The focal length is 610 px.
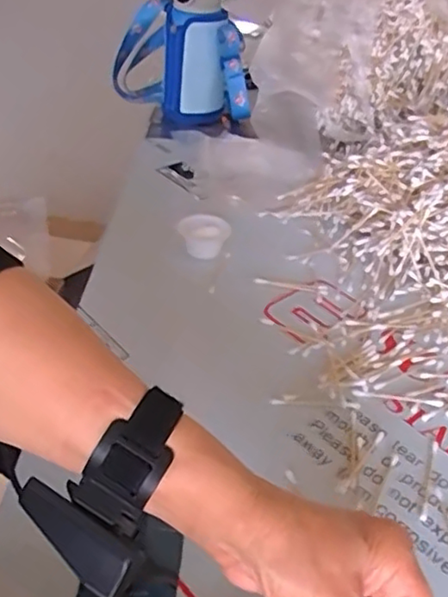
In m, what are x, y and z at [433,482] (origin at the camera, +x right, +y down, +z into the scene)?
(0.155, 0.136, 0.456)

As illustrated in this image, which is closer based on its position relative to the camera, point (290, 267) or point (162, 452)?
point (162, 452)

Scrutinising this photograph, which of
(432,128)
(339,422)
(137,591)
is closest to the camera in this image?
(137,591)

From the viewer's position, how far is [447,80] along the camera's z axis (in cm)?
79.6

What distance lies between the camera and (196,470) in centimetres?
29.8

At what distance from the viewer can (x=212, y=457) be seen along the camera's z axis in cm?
30.2

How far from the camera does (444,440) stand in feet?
1.60

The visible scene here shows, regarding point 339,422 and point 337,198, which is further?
point 337,198

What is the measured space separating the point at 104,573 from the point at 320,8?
32.14 inches

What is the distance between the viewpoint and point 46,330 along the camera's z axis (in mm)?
306

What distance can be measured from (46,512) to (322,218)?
49.7cm

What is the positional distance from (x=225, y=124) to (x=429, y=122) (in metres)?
0.36

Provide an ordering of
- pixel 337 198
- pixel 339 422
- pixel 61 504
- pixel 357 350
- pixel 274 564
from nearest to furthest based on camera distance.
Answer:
1. pixel 274 564
2. pixel 61 504
3. pixel 339 422
4. pixel 357 350
5. pixel 337 198

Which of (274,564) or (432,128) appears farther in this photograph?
(432,128)

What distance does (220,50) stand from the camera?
0.86m

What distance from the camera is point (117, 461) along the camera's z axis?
29.7 centimetres

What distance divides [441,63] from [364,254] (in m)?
0.30

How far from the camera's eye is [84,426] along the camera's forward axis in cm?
29.9

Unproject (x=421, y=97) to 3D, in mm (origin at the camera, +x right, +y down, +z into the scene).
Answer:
(259, -264, 809)

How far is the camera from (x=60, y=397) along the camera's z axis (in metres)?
0.30

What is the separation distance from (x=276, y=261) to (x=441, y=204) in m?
0.17

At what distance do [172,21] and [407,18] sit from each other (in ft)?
1.02

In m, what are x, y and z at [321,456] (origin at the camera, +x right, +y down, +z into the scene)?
(0.074, 0.119, 0.466)
